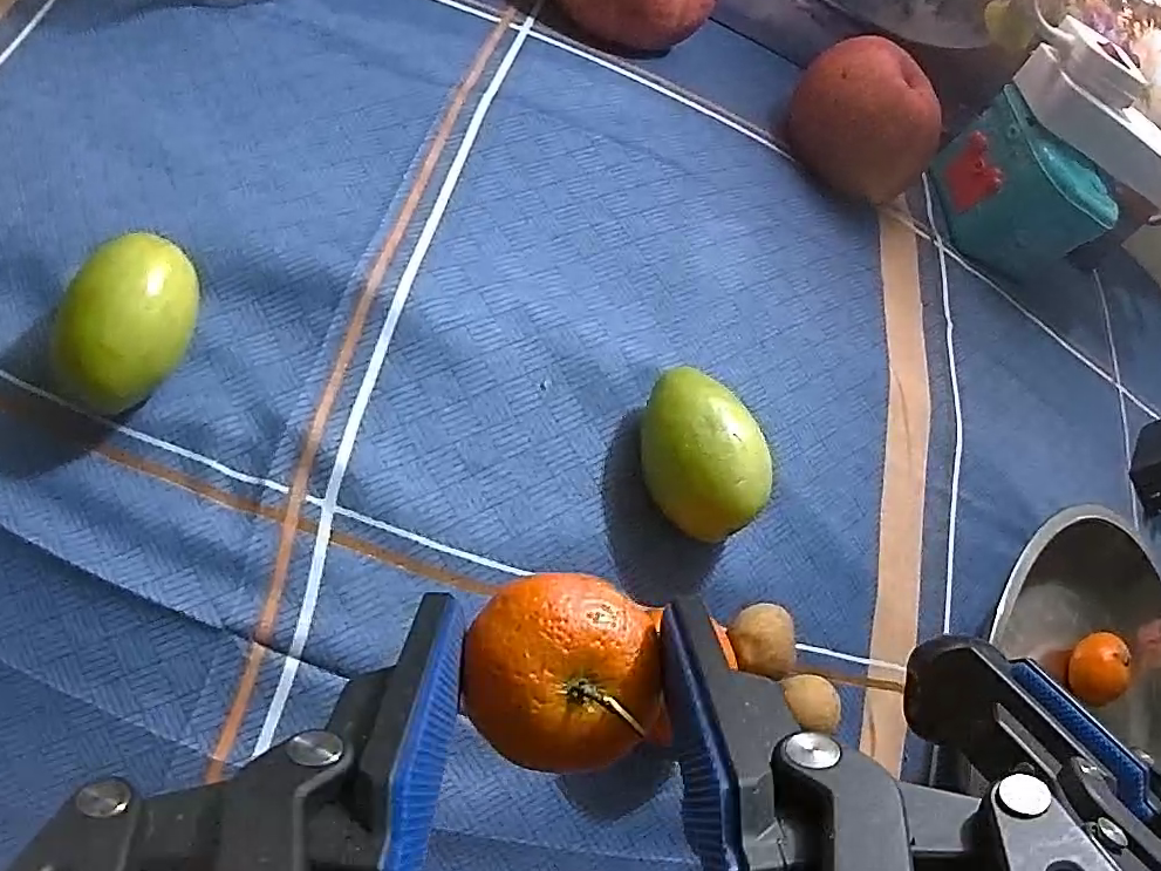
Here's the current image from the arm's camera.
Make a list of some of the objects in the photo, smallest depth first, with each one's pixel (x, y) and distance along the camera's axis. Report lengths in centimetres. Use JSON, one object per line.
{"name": "small brown longan", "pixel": [813, 701], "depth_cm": 19.9}
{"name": "small brown longan", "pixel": [762, 634], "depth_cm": 20.5}
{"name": "red apple", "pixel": [865, 117], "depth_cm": 27.7}
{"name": "teal box", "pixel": [1016, 198], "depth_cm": 30.6}

